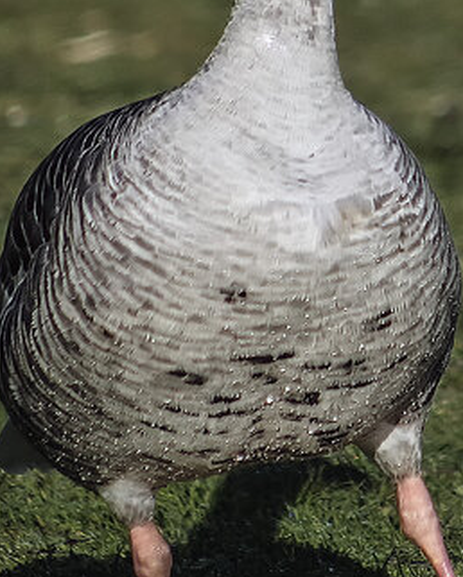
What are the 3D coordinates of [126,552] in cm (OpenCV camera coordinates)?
(-38, 96, 1412)

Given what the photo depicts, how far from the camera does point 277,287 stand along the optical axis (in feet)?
33.6

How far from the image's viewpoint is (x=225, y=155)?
10.3m

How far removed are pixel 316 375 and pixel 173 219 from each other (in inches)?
25.4

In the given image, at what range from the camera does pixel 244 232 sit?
10198 millimetres

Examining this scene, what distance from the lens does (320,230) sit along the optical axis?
1024 cm

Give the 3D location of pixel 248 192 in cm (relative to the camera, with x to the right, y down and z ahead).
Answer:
(4, -25, 1022)

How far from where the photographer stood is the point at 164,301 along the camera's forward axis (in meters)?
10.3

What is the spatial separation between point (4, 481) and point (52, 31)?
1449cm

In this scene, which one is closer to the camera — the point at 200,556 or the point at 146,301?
the point at 146,301

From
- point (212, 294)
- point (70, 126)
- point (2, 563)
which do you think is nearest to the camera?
point (212, 294)

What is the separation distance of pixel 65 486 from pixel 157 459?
3.83 meters

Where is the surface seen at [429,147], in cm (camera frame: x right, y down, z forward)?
(122, -86, 2377)

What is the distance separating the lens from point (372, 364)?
10708mm

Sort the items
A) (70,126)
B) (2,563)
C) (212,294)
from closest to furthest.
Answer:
(212,294)
(2,563)
(70,126)

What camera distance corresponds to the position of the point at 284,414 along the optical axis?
10.8 meters

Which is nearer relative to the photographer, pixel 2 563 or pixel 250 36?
pixel 250 36

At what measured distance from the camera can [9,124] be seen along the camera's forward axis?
24647 mm

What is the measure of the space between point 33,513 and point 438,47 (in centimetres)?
1424

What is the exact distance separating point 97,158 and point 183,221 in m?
0.97

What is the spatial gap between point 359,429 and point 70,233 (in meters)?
1.03

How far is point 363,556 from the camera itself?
45.8 ft

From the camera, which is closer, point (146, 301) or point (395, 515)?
point (146, 301)
